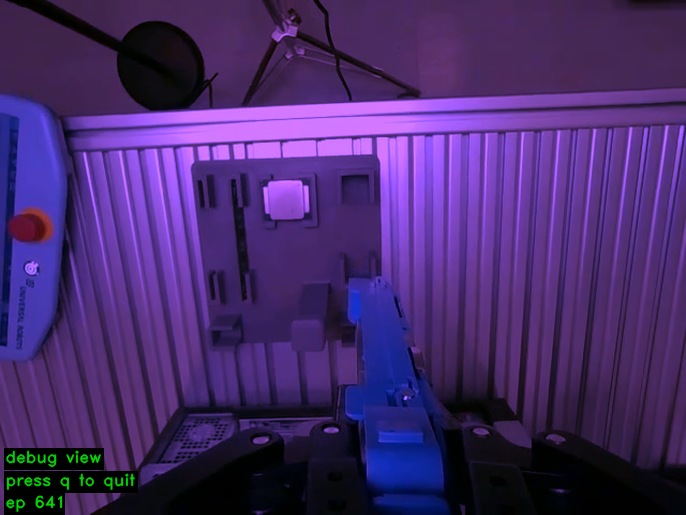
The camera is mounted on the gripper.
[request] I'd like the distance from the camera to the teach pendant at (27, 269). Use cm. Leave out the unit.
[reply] 44.7
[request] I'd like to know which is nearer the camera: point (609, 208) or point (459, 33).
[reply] point (609, 208)
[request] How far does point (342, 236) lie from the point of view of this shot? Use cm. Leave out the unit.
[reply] 48.0
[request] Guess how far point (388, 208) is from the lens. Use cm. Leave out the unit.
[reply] 48.7
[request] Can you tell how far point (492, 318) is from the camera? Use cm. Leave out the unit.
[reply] 52.1
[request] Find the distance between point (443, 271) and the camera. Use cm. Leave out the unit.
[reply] 50.5
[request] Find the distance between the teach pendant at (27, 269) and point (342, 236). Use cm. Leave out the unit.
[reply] 33.9
